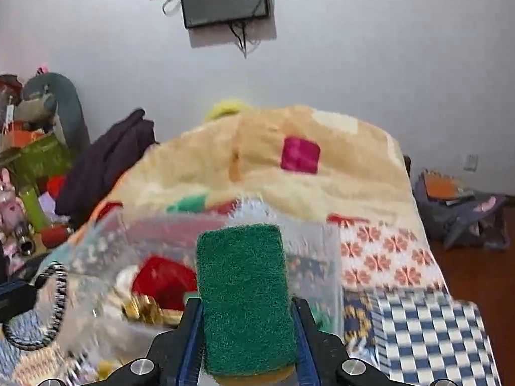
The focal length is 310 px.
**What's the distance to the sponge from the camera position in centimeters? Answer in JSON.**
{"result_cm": 10.1}

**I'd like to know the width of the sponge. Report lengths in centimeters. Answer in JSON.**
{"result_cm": 3.1}

